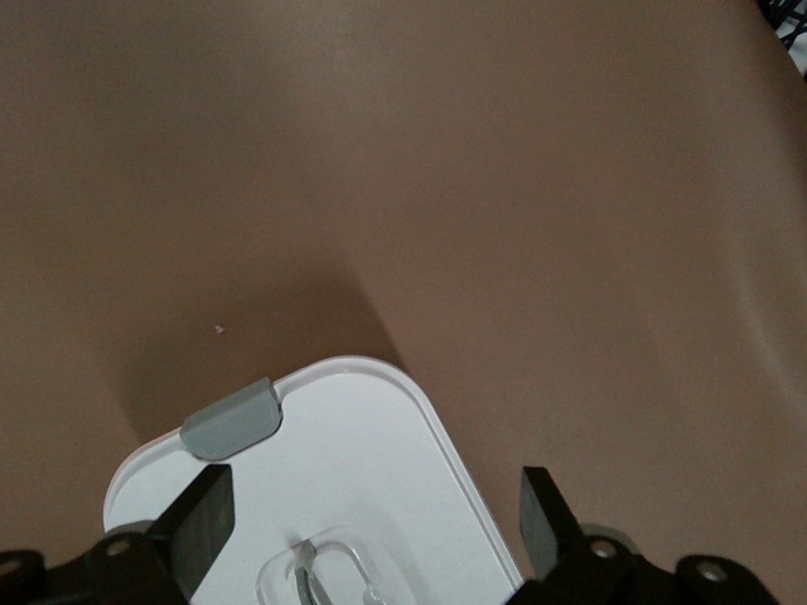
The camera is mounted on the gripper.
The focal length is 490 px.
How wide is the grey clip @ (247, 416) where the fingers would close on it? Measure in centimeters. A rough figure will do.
4 centimeters
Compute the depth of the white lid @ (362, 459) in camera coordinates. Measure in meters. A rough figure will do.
0.32 meters
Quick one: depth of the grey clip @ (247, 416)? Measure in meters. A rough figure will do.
0.31 meters
